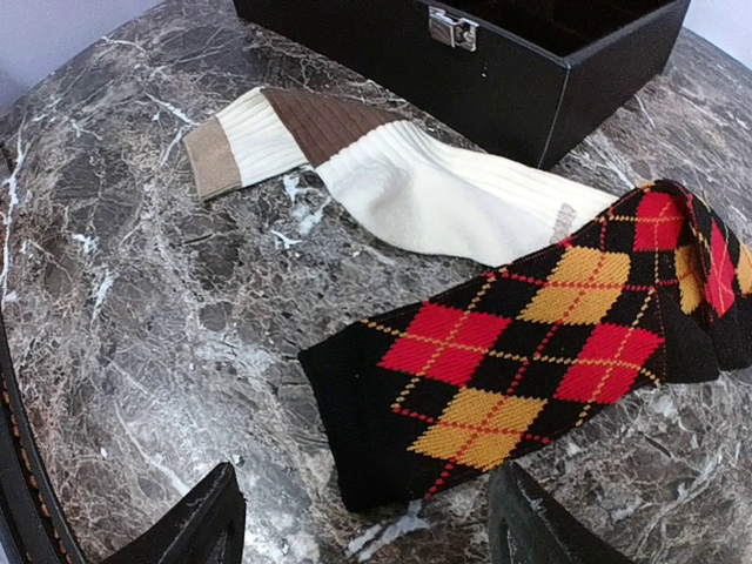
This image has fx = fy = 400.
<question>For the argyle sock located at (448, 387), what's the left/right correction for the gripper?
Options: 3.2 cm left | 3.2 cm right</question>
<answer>3.2 cm right</answer>
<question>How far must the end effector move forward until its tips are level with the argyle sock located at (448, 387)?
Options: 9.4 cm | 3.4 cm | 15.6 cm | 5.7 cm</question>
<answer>5.7 cm</answer>
